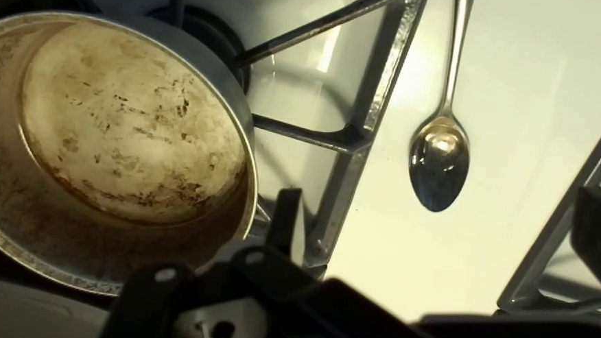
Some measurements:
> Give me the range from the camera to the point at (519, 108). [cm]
31.2cm
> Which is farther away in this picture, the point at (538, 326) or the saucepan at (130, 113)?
the saucepan at (130, 113)
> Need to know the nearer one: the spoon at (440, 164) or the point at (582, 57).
the point at (582, 57)
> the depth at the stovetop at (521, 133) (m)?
0.321m
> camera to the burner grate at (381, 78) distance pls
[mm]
316mm
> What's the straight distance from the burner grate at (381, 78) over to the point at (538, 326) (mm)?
241mm
